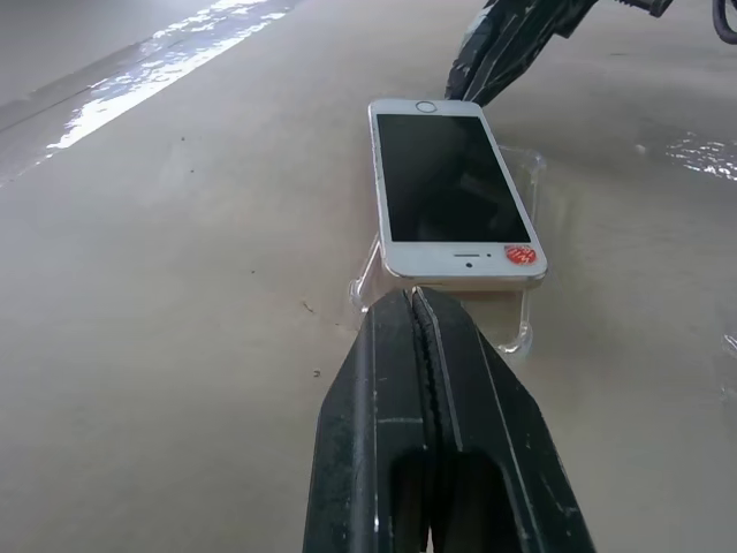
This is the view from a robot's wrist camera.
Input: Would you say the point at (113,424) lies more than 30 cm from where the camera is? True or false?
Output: False.
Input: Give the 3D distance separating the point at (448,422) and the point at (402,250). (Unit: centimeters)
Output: 9.7 cm.
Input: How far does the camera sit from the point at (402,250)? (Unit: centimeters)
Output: 15.3 cm.
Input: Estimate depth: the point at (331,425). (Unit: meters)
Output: 0.064 m.
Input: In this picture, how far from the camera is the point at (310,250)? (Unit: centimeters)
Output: 17.1 cm.
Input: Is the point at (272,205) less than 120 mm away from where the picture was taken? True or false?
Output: False.
